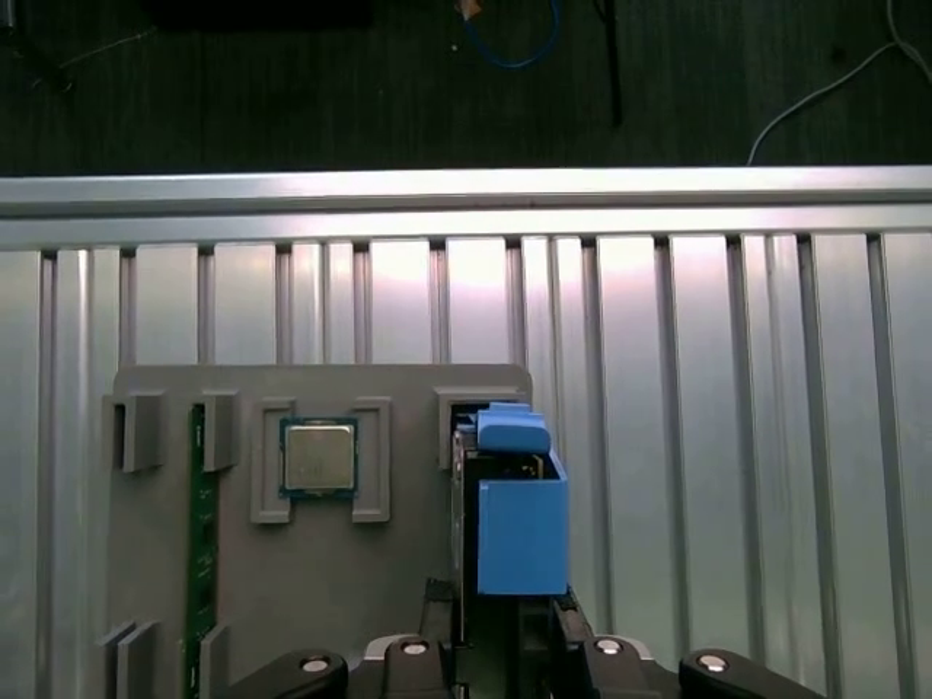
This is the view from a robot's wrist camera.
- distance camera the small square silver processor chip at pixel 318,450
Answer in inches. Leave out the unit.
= 10.5
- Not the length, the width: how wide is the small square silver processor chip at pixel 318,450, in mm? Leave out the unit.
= 32
